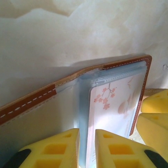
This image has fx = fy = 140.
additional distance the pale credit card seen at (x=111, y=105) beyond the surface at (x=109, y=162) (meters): 0.052
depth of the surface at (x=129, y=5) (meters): 0.093
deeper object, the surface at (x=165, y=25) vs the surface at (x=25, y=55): surface at (x=165, y=25)
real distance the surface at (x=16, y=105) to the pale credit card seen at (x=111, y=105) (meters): 0.066
